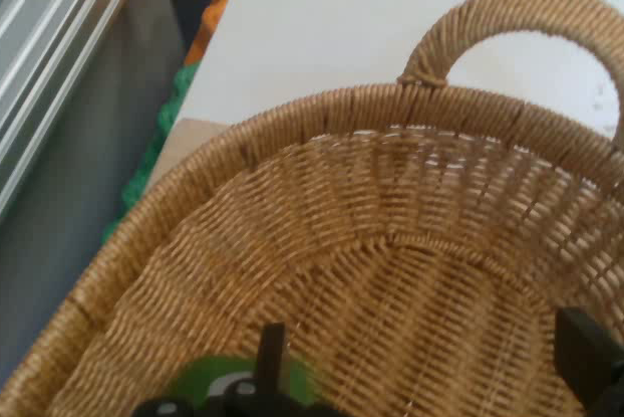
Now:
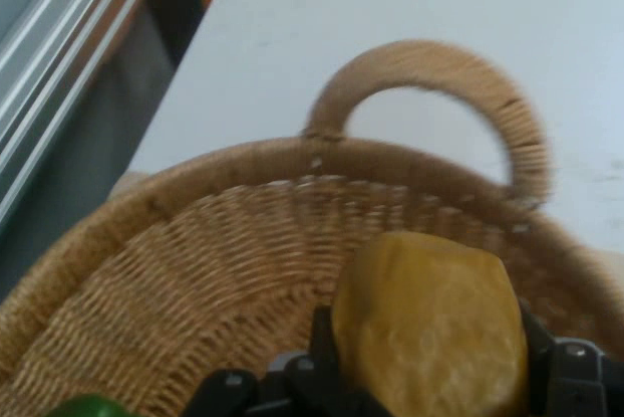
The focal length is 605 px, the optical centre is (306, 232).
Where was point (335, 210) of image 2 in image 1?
[415, 162]
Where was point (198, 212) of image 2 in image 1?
[282, 160]
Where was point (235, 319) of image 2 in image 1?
[310, 270]
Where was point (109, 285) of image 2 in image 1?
[194, 234]
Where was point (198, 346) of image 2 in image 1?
[274, 297]
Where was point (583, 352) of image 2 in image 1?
out of view
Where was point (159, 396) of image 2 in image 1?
[238, 346]
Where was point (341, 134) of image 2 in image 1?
[443, 81]
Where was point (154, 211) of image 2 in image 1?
[244, 158]
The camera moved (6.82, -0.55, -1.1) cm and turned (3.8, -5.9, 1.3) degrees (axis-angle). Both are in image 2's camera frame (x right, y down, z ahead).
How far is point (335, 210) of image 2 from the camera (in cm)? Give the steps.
In image 1: (415, 162)
Lens distortion: small
Corrected for the turn = (415, 162) rotated by (-3.8, 5.9, -1.3) degrees = (479, 198)
Shift in x = 479 - 335 = 144 px
Pixels from centre = 479 - 306 = 173 px
Depth = (focal length · move right - pixels from centre · move ahead) / shift = (605 · 6.82 - 173 · (-1.1)) / 144 = (4126.1 - (-190.3)) / 144 = 4316.4 / 144 = 30.0 cm
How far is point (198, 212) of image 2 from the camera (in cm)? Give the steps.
In image 1: (282, 160)
Lens distortion: small
Corrected for the turn = (282, 160) rotated by (-3.8, 5.9, -1.3) degrees = (343, 200)
Shift in x = 343 - 198 = 145 px
Pixels from centre = 343 - 306 = 37 px
Depth = (focal length · move right - pixels from centre · move ahead) / shift = (605 · 6.82 - 37 · (-1.1)) / 145 = (4126.1 - (-40.7)) / 145 = 4166.8 / 145 = 28.7 cm
